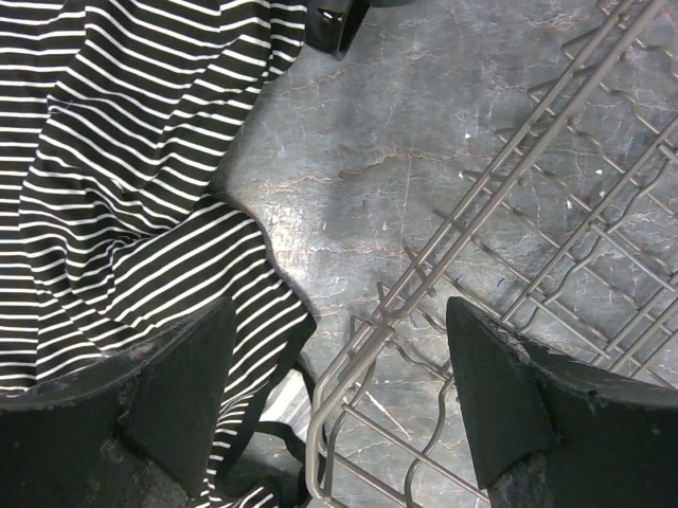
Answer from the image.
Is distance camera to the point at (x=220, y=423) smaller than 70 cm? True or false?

true

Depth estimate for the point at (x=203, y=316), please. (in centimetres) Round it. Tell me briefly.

I'd estimate 12 cm.

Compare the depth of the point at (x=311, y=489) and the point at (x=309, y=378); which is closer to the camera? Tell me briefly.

The point at (x=311, y=489), by the look of it.

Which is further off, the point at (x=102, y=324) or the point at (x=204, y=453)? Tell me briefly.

Looks like the point at (x=102, y=324).

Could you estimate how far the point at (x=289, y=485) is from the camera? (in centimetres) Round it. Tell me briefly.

It's 31 cm away.

